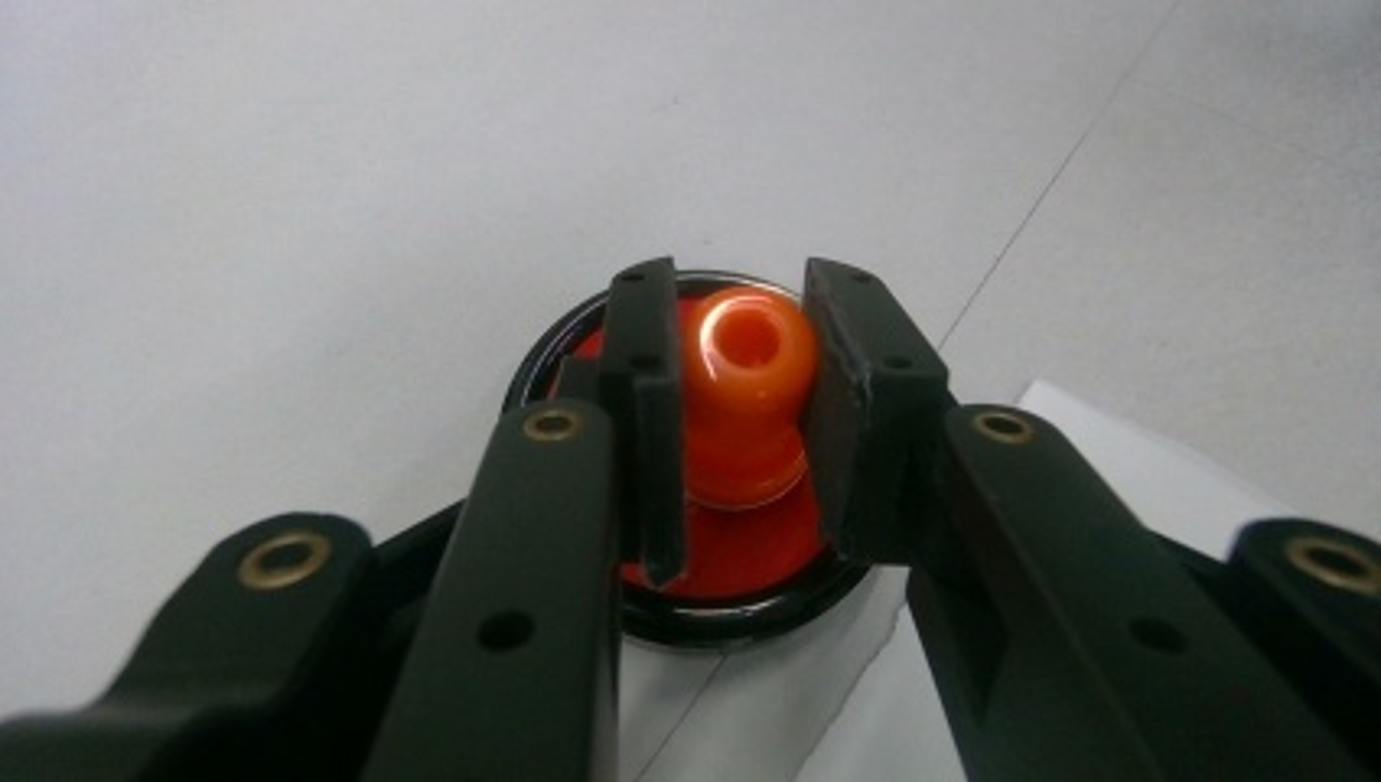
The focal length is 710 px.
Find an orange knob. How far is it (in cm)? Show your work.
Position in the image: (744, 330)
Edge pixels: (750, 288), (750, 506)
Apparent span = 506 - 288 = 218 px
Actual span ≈ 3.1 cm
Distance = focal length · actual span / apparent span = 710 · 3.1 / 218 = 10.1 cm
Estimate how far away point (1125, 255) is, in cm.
15.5
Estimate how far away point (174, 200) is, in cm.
15.7
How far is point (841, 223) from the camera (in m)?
0.16
